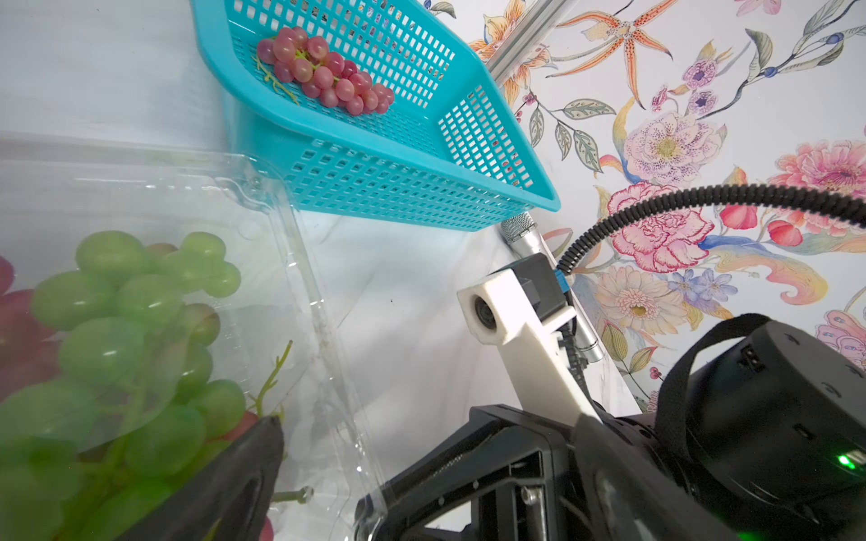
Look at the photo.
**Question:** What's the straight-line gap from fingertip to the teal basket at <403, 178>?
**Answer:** approximately 6.4 inches

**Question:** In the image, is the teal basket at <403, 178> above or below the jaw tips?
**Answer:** above

